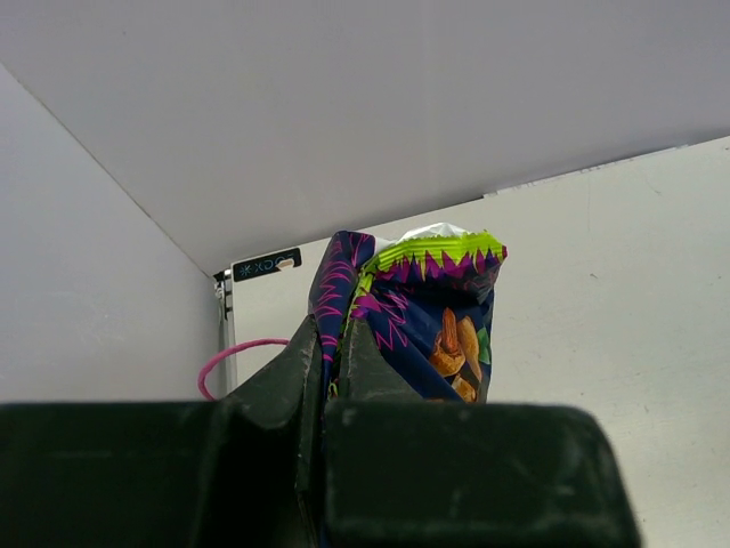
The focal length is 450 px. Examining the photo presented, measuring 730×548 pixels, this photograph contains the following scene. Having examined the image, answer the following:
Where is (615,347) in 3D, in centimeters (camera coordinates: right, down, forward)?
(32.4, 8.7, 55.5)

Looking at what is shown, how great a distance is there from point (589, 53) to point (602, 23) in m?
0.035

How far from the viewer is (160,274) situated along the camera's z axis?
0.578 metres

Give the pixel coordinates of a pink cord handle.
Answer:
(229,361)

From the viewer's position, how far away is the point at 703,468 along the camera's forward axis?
479 mm

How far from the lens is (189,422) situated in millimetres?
35

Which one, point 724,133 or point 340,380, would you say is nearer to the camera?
point 340,380

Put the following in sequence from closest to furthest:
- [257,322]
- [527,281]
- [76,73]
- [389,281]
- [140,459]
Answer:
1. [140,459]
2. [389,281]
3. [76,73]
4. [527,281]
5. [257,322]

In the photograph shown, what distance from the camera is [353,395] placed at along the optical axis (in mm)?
84

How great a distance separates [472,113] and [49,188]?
472 millimetres

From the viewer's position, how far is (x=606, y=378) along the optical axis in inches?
21.25

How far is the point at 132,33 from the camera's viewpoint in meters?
0.399

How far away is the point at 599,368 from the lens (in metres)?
0.546

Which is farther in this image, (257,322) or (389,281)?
(257,322)

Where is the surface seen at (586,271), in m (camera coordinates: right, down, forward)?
(0.315, -0.010, 0.609)

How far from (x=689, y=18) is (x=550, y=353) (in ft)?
1.352

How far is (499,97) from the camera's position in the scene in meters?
0.546

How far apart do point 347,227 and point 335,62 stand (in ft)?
0.930
